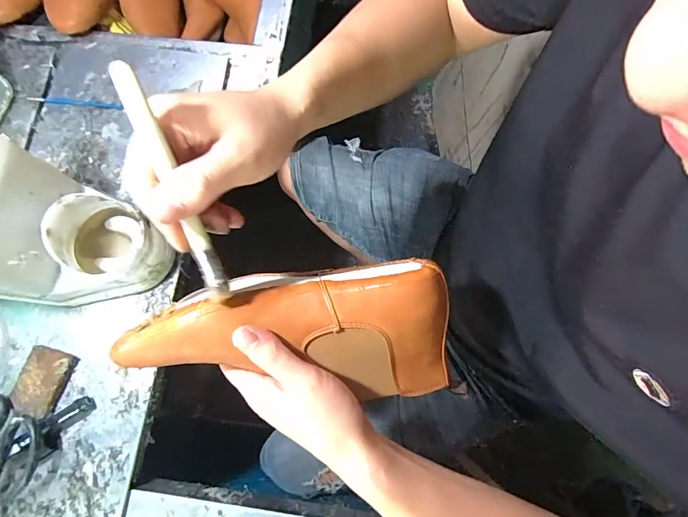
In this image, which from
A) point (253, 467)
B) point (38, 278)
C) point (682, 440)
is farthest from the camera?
point (253, 467)

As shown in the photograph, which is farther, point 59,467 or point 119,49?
point 119,49

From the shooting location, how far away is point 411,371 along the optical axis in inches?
12.41

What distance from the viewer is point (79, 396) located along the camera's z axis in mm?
407

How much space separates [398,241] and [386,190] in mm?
90

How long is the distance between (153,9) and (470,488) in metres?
0.80

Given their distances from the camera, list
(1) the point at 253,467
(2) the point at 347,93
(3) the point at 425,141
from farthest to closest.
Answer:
1. (3) the point at 425,141
2. (1) the point at 253,467
3. (2) the point at 347,93

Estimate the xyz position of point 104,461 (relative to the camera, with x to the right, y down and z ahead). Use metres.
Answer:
(-0.260, 0.221, 0.387)

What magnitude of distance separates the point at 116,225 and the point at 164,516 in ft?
1.06

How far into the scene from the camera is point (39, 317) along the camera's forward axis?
434mm

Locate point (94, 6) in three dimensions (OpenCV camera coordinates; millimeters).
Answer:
(-353, -353, 536)

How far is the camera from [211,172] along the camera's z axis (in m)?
0.22

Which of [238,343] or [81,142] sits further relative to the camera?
[81,142]

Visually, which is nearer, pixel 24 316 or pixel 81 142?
pixel 24 316

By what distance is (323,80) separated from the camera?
0.952 ft

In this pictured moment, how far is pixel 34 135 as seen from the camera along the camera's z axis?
50.2 cm

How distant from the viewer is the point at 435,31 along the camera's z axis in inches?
14.27

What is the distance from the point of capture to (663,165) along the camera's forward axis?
212mm

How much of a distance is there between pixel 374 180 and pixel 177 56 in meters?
0.34

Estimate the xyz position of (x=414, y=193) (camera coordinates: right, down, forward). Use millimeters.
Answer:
(116, -105, 613)

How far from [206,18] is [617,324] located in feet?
2.36

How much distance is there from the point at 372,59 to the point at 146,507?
1.627 feet

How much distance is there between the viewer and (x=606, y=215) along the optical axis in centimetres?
25.2
